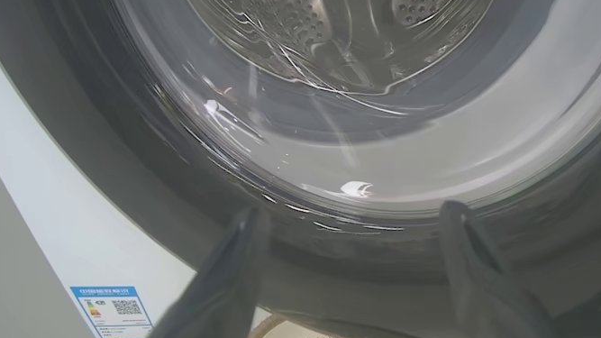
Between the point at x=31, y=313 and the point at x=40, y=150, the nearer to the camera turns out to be the point at x=40, y=150.
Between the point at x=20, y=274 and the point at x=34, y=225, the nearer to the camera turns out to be the point at x=34, y=225.
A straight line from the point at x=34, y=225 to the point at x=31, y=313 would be 10.1 in long.
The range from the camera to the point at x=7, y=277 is 27.0 in.
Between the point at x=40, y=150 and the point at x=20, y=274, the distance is 15.3 in.
